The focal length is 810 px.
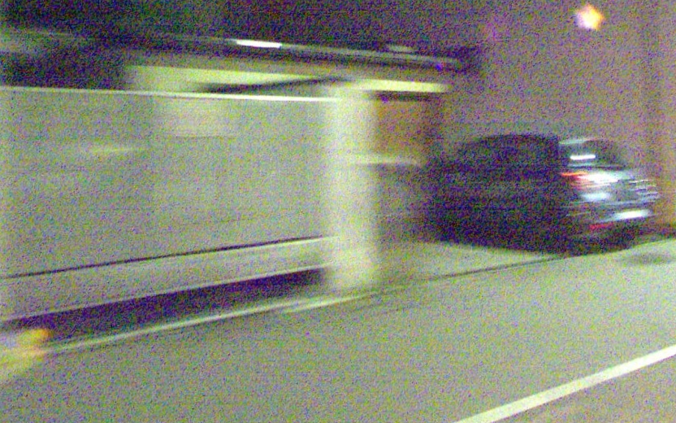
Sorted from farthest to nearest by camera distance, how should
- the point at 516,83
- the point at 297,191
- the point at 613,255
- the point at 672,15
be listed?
1. the point at 516,83
2. the point at 672,15
3. the point at 613,255
4. the point at 297,191

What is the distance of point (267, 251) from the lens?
22.5 ft

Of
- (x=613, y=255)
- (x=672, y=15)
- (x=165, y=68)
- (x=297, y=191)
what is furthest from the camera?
(x=672, y=15)

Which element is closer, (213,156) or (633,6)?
(213,156)

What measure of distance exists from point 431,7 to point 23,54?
24.2 feet

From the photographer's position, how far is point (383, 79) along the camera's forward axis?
1339 cm

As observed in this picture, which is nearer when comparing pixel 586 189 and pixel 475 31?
pixel 586 189

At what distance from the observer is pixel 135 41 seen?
10.4m

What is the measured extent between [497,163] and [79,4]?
5.89 meters

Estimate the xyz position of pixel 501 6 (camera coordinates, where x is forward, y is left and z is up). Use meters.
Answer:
(13.88, -2.87, 3.44)

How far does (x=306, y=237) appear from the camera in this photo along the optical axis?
310 inches

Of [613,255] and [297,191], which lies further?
[613,255]

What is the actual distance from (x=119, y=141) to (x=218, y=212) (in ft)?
3.43

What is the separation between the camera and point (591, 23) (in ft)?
41.5

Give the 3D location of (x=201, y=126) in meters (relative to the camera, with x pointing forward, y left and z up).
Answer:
(6.28, 1.07, 0.64)

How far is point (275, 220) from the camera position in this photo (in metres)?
6.87

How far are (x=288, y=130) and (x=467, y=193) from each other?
16.7 feet

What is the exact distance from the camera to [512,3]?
541 inches

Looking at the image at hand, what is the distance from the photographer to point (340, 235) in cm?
745

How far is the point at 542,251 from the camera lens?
33.2ft

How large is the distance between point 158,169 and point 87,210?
25.3 inches

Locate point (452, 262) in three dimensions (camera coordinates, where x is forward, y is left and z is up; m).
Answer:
(9.31, -1.31, -0.54)

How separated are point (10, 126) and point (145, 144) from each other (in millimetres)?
1023
